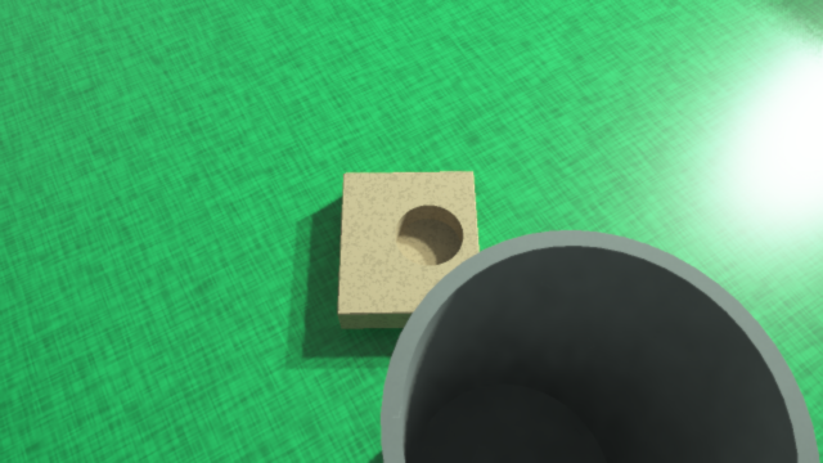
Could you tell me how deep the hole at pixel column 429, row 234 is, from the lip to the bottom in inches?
~0.5 inches
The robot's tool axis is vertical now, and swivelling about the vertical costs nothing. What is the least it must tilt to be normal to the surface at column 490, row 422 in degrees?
~0°
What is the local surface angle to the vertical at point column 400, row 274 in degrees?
~90°
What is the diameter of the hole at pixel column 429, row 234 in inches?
~1.2 inches
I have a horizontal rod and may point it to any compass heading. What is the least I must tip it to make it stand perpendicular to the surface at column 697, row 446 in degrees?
~0°
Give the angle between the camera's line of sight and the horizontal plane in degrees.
~62°
